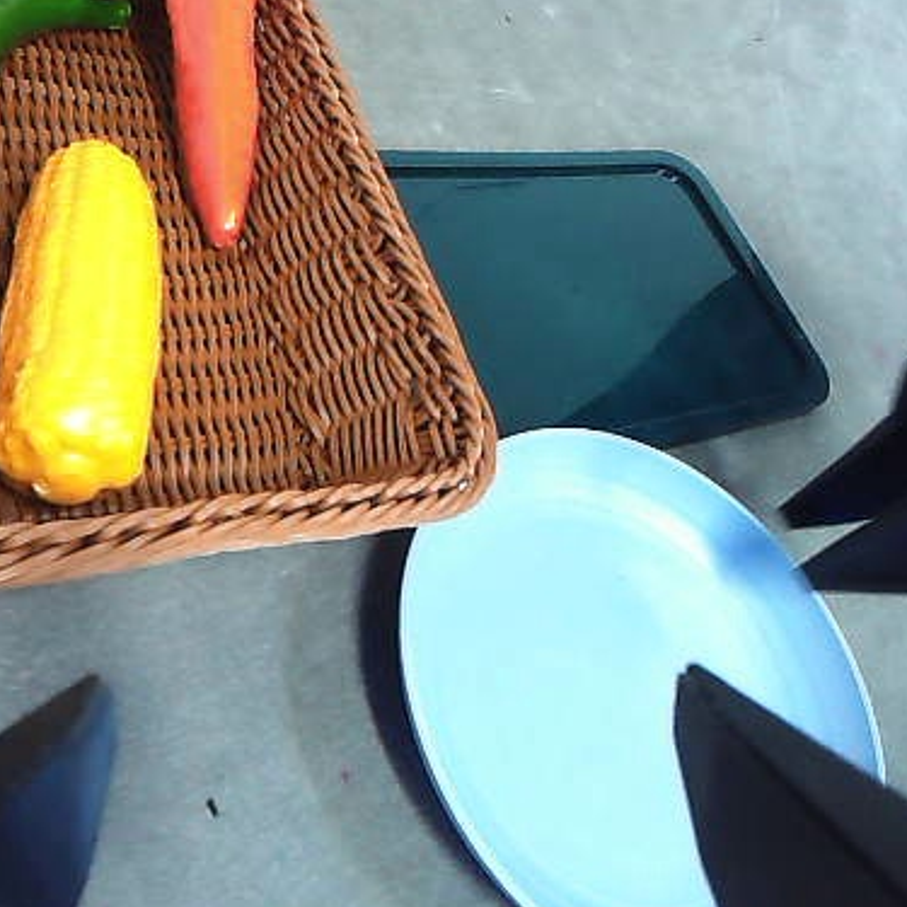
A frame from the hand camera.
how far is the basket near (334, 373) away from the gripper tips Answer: About 0.270 m
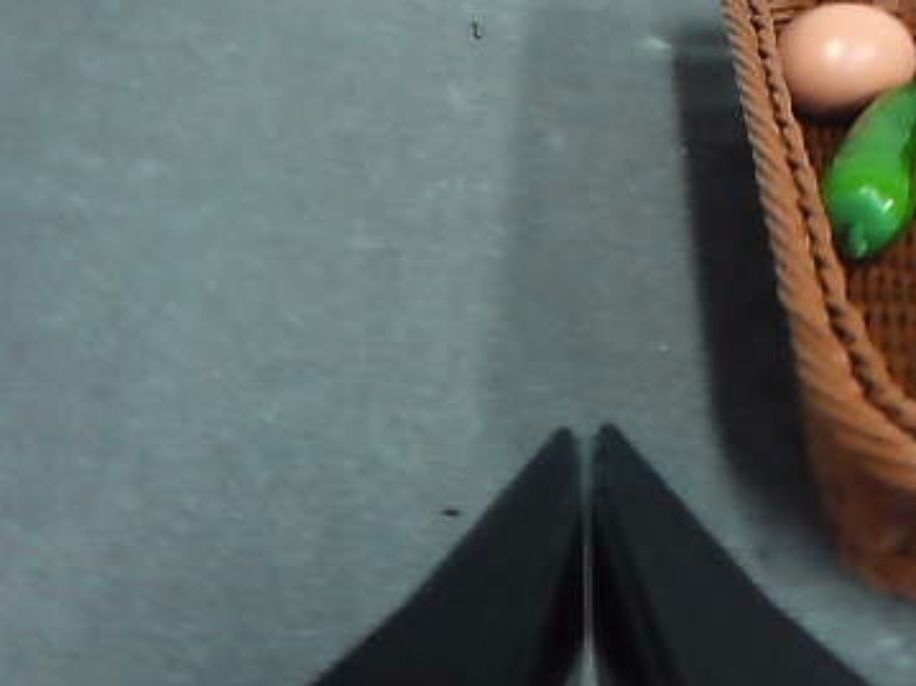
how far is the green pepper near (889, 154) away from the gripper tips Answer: About 0.268 m
